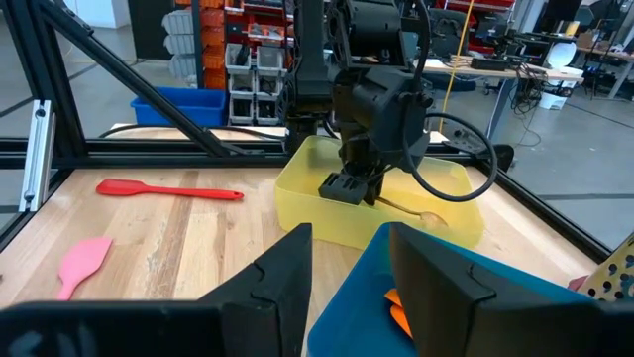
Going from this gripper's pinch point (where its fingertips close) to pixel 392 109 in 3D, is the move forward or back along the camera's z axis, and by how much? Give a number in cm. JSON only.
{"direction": "forward", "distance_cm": 19.2}

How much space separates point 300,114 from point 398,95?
0.247 m

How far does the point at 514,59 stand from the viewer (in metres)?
2.421

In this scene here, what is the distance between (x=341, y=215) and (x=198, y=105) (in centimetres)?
211.1

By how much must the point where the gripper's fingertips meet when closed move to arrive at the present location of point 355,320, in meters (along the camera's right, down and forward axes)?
(0.026, 0.121, 0.209)

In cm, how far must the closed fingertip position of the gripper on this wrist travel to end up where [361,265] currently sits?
21.6

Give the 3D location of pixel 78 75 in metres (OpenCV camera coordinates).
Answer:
(-2.504, -1.090, 3.306)

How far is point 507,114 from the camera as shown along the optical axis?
2.790 meters

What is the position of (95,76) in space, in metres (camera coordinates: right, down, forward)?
(-2.349, -1.090, 3.338)

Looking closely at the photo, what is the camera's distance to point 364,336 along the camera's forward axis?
0.998 feet

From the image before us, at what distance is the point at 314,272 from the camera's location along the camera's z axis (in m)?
0.370

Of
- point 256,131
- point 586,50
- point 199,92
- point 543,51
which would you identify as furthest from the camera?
point 586,50

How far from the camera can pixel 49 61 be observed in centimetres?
41.6

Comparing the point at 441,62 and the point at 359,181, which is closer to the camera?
the point at 359,181

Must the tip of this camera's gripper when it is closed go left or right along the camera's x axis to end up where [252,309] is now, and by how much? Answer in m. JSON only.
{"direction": "left", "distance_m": 0.020}

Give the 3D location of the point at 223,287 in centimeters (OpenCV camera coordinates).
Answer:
(-1.9, 2.1, 6.4)

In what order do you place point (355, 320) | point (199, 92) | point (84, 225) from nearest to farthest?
1. point (355, 320)
2. point (84, 225)
3. point (199, 92)

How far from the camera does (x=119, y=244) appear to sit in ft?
1.221

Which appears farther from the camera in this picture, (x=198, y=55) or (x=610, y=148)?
(x=610, y=148)

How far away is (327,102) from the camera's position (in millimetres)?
511

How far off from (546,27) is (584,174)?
2600 millimetres

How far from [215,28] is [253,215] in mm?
2207

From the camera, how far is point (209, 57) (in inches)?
92.42

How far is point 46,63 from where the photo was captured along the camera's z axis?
415mm

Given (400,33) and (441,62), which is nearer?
(400,33)

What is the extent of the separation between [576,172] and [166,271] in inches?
133.20

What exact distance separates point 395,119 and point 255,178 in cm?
29.4
